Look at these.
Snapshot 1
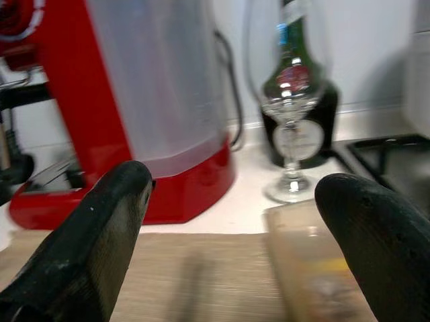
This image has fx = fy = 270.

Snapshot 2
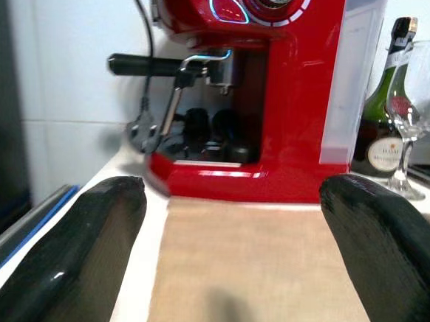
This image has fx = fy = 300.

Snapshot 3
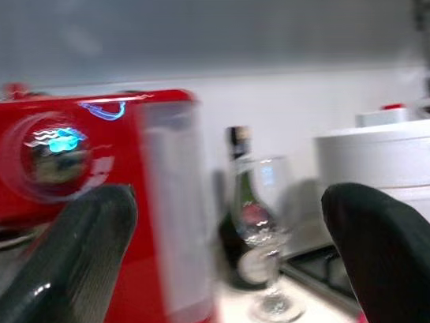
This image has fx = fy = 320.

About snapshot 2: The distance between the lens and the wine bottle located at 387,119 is 429 millimetres.
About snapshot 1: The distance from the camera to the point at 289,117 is 263 millimetres.
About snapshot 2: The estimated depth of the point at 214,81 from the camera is 370 millimetres.
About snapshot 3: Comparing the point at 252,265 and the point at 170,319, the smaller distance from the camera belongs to the point at 170,319.
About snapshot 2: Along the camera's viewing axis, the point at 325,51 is 296 millimetres out.
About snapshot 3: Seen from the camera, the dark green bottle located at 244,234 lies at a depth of 404 millimetres.
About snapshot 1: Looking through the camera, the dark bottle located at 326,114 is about 308 millimetres away.
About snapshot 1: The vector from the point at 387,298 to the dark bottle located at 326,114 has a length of 268 millimetres.
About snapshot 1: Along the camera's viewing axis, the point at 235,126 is 422 millimetres out.
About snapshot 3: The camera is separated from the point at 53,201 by 249 millimetres.
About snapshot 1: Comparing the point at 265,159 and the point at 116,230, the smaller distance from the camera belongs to the point at 116,230.
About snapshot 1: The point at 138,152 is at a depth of 245 millimetres.
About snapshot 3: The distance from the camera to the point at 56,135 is 243 millimetres.
